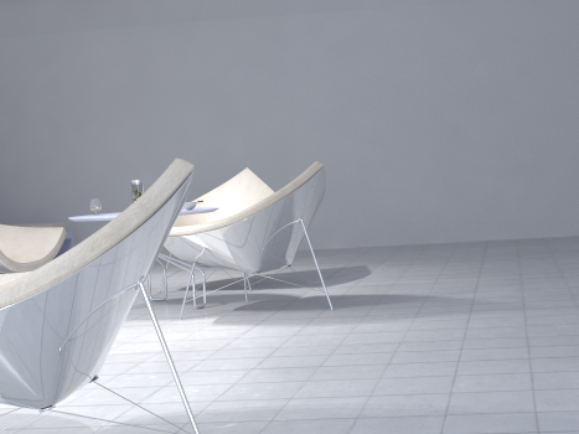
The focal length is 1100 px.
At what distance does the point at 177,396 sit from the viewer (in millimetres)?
3661

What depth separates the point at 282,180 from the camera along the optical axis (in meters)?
9.99

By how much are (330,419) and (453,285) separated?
3.25 metres

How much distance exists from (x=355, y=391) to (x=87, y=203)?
23.5ft

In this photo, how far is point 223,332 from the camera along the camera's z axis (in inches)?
199

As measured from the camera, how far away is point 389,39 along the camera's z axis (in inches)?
383

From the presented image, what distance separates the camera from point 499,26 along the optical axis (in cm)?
953

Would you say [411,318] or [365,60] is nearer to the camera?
[411,318]

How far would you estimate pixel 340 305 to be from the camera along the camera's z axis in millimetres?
5745

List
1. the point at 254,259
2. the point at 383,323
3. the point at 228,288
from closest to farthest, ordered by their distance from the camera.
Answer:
the point at 383,323 < the point at 254,259 < the point at 228,288

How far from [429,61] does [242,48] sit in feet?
5.61

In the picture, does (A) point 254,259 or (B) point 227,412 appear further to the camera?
(A) point 254,259

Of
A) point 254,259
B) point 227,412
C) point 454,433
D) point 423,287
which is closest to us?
point 454,433

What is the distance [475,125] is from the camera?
31.5ft

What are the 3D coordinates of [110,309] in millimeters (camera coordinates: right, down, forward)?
(-408, 211, 2576)

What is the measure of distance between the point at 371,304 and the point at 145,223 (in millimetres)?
3315

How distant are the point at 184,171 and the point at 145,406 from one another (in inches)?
46.0

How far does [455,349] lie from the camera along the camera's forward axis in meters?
4.17

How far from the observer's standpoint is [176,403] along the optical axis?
354cm

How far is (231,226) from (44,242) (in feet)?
5.23

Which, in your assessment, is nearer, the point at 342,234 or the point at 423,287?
the point at 423,287

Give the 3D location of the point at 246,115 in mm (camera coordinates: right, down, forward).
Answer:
(-392, -921, 10020)

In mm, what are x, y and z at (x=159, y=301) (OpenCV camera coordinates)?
(-755, 493, 6520)
